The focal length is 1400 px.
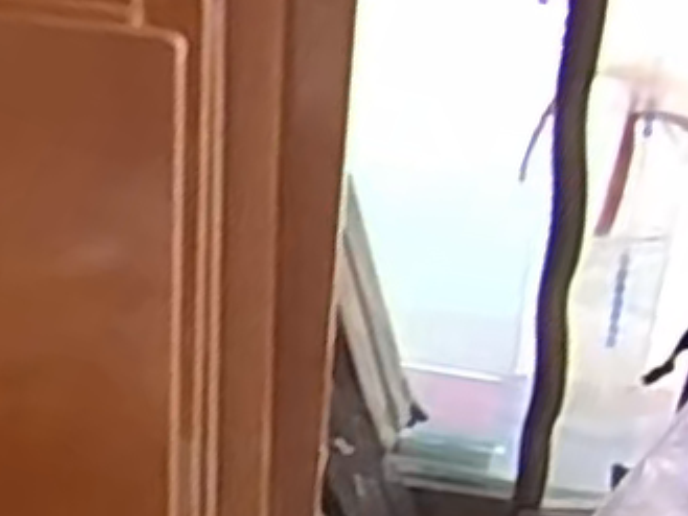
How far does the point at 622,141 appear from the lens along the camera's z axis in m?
0.897

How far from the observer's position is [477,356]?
140.7 centimetres

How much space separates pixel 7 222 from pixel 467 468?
1.466 ft

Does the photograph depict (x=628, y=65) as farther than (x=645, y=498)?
Yes

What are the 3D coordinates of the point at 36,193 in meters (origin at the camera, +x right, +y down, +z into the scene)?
(-0.192, -0.041, 0.904)

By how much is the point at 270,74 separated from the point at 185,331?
0.492ft

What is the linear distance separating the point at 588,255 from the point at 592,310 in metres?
0.050

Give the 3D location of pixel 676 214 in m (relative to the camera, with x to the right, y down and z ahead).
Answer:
(0.227, -0.030, 0.943)

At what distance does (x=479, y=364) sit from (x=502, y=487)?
0.265 metres

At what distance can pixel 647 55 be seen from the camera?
2.810ft

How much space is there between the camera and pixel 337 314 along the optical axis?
40.26 inches

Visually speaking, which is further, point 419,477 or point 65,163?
point 419,477

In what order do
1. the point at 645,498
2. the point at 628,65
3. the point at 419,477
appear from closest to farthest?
1. the point at 645,498
2. the point at 628,65
3. the point at 419,477

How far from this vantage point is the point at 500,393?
1.269 m

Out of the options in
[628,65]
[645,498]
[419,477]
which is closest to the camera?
[645,498]

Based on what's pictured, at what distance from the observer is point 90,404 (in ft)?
3.406

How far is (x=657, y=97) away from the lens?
877 millimetres

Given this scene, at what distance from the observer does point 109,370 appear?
1.028 m

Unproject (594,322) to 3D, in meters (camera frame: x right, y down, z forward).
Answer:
(0.180, 0.047, 0.996)

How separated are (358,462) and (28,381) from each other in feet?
0.830

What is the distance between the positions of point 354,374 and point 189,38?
1.424 ft

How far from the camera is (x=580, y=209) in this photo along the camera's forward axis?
0.933 m
